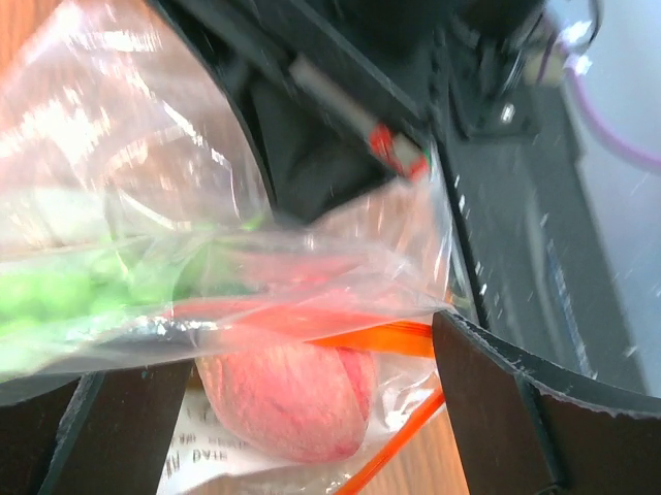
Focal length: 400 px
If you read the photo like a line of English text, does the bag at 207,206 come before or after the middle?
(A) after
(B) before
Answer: B
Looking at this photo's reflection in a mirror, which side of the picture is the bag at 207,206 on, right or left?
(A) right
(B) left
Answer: A
